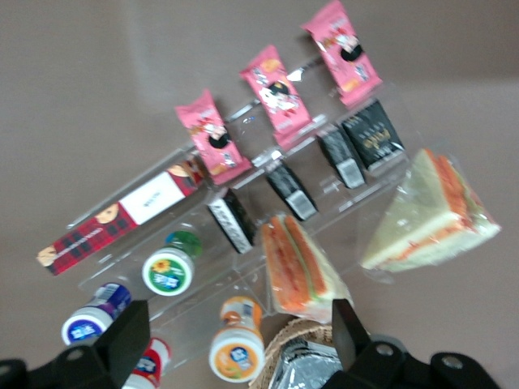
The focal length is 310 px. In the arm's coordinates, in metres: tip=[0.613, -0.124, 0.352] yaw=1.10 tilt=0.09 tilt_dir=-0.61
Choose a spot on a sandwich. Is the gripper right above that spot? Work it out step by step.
Sandwich: at (436, 219)
Where the gripper would land: (260, 181)
Offset right in the image ≈ 0.159 m
Offset up in the image ≈ 0.002 m
Image right, in the arm's axes = (cos(yaw), sin(yaw)) = (cos(1.10), sin(1.10)) = (0.454, 0.891)
Image up, in the arm's axes = (-sin(yaw), cos(yaw)) = (-0.891, 0.454)
Move = offset right × image right + offset up × image up = 0.159 × (0.454, 0.891) + 0.002 × (-0.891, 0.454) = (0.070, 0.143) m
New position = tip + move = (0.613, -0.124) + (0.070, 0.143) = (0.683, 0.019) m
Distance to move = √(0.070² + 0.143²) = 0.159 m
Lined up (within 0.02 m)? 0.159 ≥ 0.02, so no
